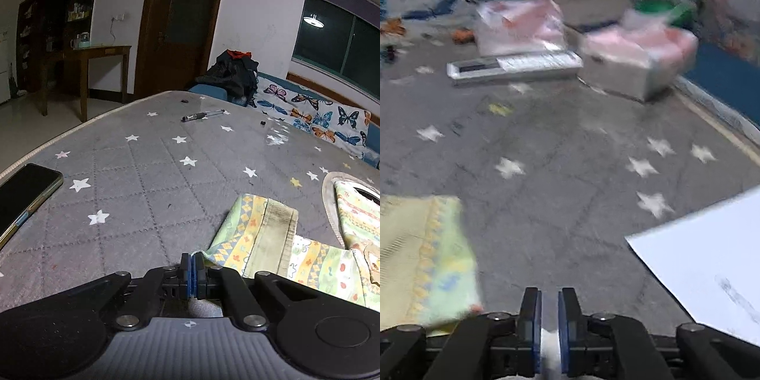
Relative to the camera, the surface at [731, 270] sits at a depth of 23.2 cm.
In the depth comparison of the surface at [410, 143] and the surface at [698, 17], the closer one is the surface at [410, 143].
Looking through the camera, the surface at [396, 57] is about 54.4 cm away.
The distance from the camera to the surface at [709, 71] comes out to 139.6 cm.
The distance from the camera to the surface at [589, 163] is 32.5 cm.
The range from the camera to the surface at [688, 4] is 178.4 cm.
